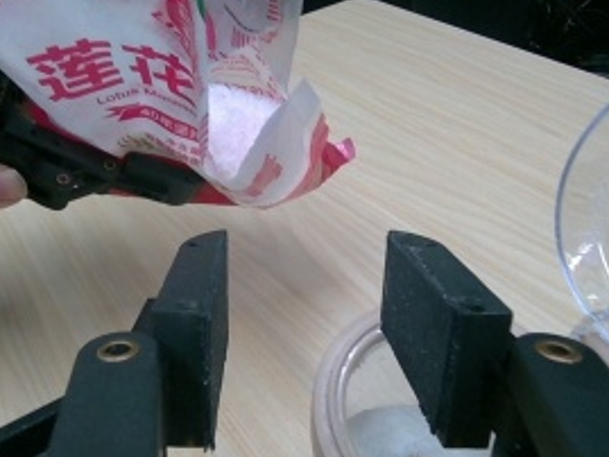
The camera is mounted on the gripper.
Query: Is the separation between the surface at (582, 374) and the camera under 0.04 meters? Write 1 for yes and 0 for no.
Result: 0
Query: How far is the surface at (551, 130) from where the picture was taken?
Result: 41.0 centimeters from the camera.
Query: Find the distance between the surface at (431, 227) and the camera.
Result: The camera is 33.0 centimeters from the surface at (431, 227).
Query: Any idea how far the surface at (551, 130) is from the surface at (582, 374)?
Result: About 39.2 centimeters.
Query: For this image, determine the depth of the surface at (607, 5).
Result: It's 173.5 centimeters away.
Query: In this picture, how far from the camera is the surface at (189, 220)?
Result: The camera is 33.8 centimeters from the surface at (189, 220).
